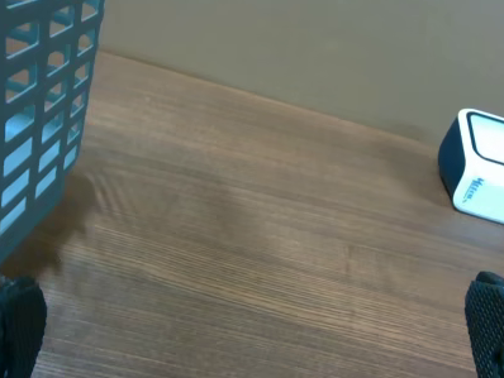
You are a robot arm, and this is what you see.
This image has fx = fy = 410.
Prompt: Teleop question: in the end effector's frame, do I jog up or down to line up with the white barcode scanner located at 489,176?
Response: Down

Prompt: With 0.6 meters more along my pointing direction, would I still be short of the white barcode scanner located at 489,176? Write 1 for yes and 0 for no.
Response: 0

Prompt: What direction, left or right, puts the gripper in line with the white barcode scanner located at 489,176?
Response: Right

